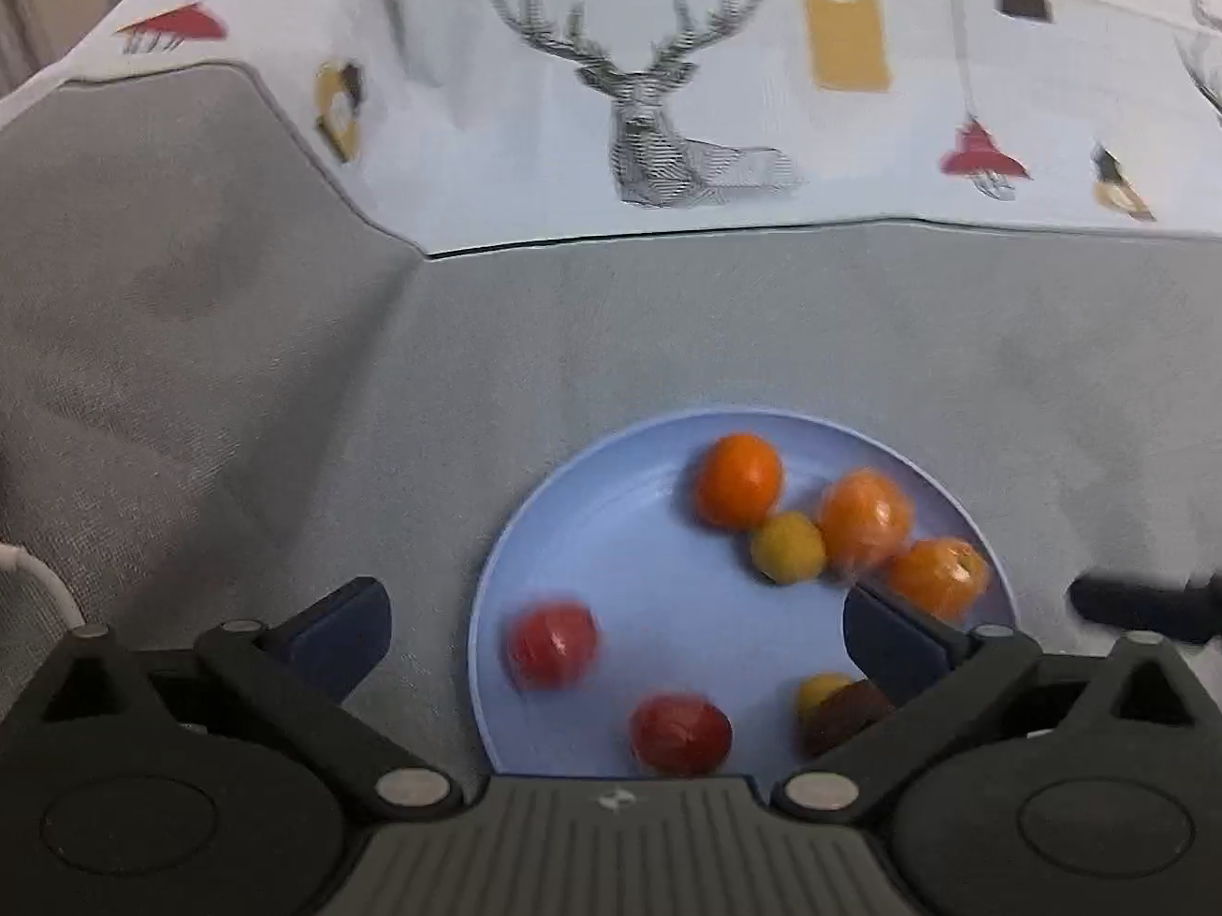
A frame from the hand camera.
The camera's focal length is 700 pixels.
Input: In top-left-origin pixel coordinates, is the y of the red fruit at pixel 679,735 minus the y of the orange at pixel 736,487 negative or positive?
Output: positive
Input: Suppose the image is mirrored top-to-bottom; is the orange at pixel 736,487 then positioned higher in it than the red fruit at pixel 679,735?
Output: no
